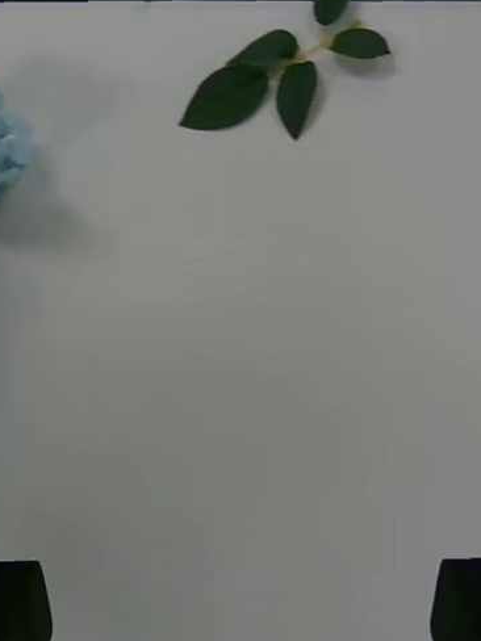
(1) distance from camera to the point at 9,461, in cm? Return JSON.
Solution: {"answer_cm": 39.9}
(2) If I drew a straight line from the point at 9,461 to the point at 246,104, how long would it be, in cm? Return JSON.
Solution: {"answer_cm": 32.9}
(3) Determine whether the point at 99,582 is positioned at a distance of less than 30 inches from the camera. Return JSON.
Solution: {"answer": true}
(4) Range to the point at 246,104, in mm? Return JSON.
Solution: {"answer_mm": 383}
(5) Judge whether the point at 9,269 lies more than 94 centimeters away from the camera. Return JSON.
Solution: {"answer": false}
